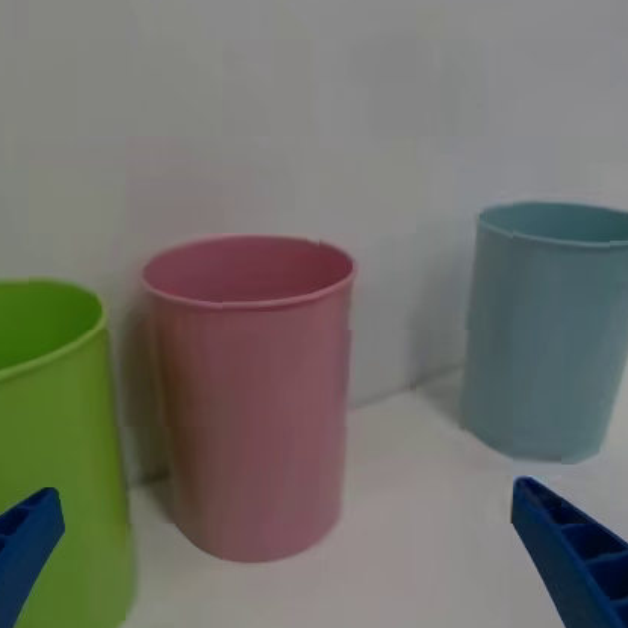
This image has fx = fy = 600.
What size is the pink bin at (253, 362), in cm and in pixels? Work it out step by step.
True span ≈ 26.9 cm
Opposite edges: (249, 236), (249, 560)
Apparent span = 560 - 236 = 324 px
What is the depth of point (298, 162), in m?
0.537
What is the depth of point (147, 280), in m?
0.454
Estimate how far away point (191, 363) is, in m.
0.406
